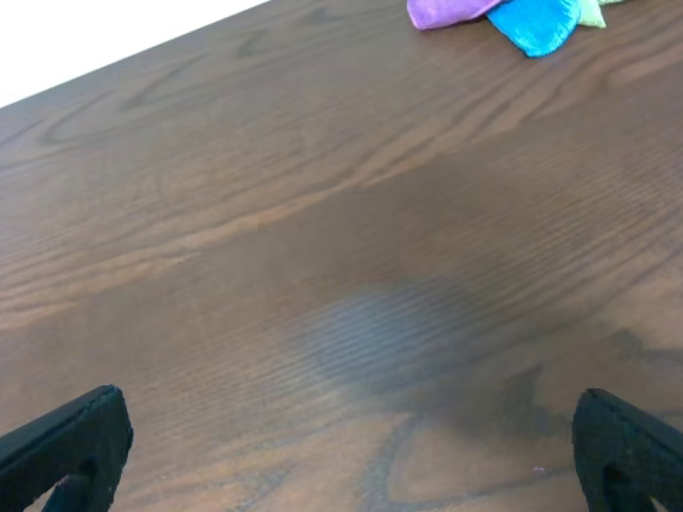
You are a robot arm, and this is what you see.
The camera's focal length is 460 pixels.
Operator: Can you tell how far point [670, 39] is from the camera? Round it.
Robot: 0.40 m.
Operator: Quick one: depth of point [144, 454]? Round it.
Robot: 0.29 m.
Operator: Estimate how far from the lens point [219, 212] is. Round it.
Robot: 0.39 m.
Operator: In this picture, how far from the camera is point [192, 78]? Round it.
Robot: 0.52 m.
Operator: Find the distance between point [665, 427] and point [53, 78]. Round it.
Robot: 0.70 m.
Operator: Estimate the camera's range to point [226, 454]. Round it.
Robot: 0.28 m.
